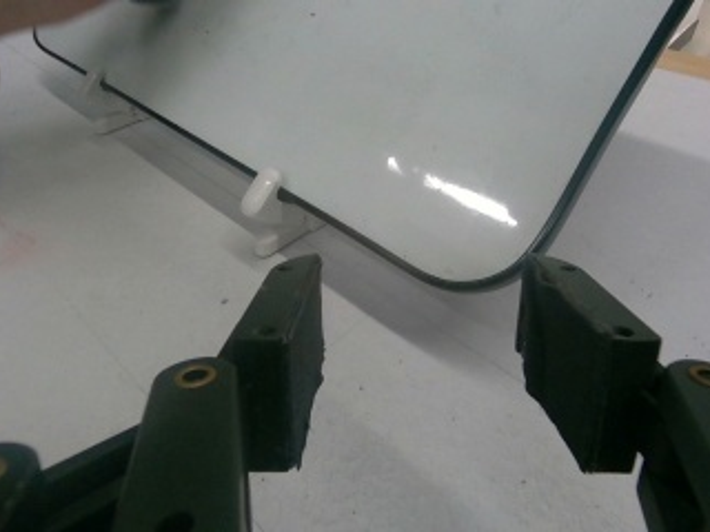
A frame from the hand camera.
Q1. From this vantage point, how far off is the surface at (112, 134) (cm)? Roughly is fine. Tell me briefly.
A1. Measured from the camera, the surface at (112, 134) is 31 centimeters away.

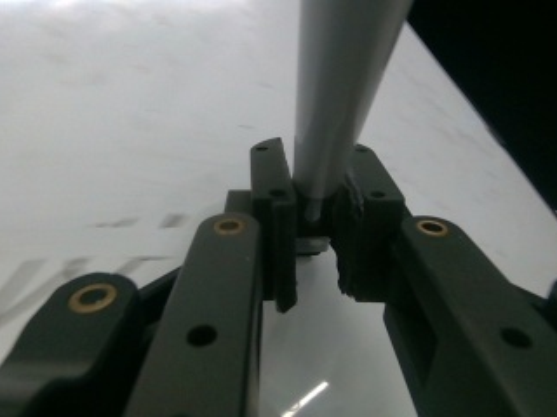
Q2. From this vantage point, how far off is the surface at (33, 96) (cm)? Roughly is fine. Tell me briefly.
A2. Measured from the camera, the surface at (33, 96) is 11 centimeters away.

